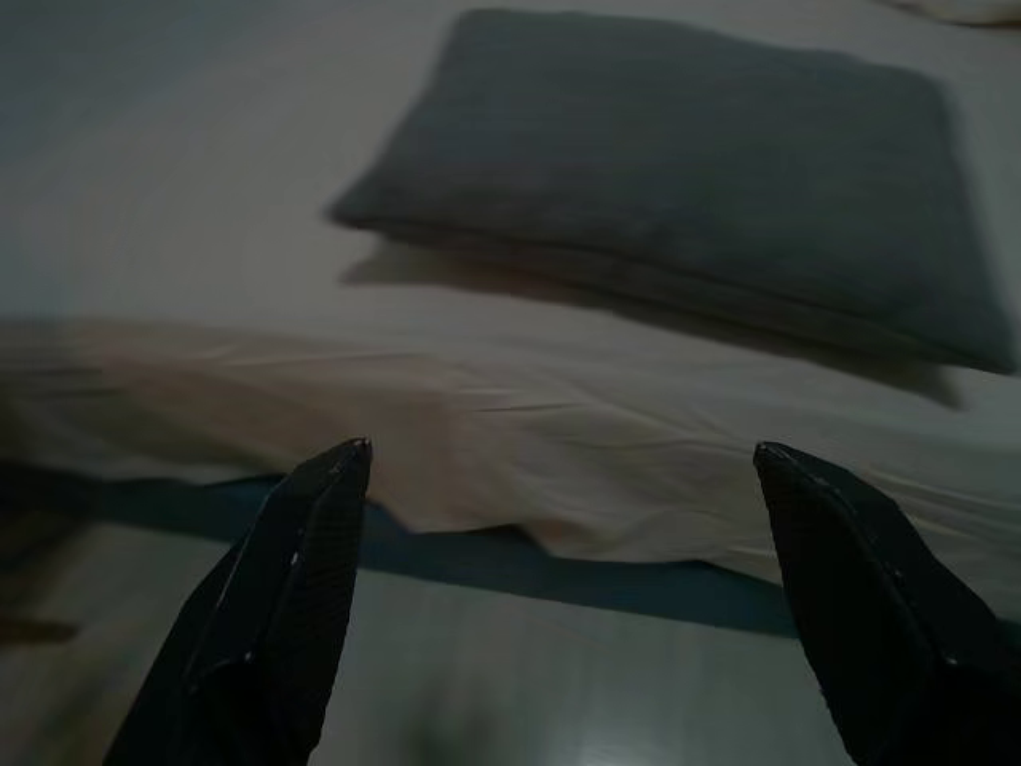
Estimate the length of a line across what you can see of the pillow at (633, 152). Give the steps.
Physical size ≈ 36.9 cm
Endpoints: (419, 104), (976, 231)
Size in pixels = √((976 − 419)² + (231 − 104)²) = 571 px
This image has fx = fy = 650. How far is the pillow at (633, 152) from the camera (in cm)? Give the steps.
Distance from the camera = focal length × physical size ÷ size in pixels = 650 × 36.9 ÷ 571 = 42.0 cm
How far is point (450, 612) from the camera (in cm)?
81.2
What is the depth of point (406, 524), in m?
0.597
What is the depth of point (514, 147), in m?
0.407
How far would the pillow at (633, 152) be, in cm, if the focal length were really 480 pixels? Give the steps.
Distance from the camera = focal length × physical size ÷ size in pixels = 480 × 36.9 ÷ 571 = 31.0 cm
